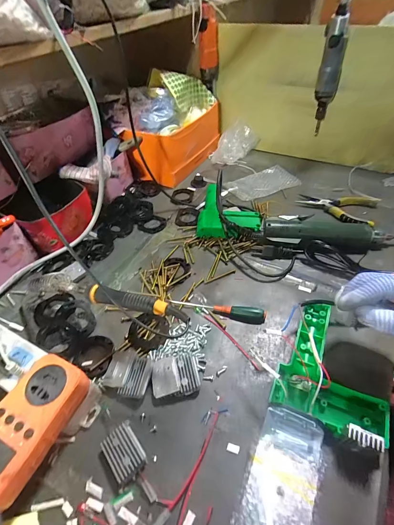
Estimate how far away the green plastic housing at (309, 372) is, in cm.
34.3
